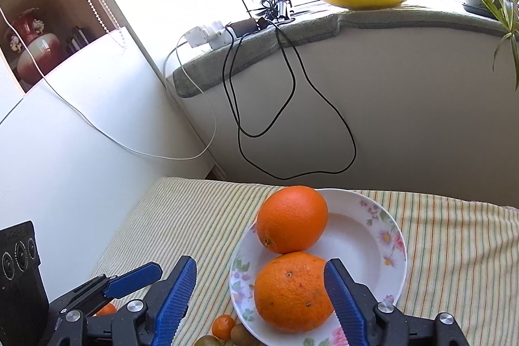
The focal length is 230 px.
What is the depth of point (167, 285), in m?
0.086
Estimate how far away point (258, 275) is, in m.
0.192
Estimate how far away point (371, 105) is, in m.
0.342
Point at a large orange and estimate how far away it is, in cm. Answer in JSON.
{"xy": [292, 218], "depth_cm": 19.7}
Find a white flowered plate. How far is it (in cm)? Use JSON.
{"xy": [360, 234], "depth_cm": 21.8}
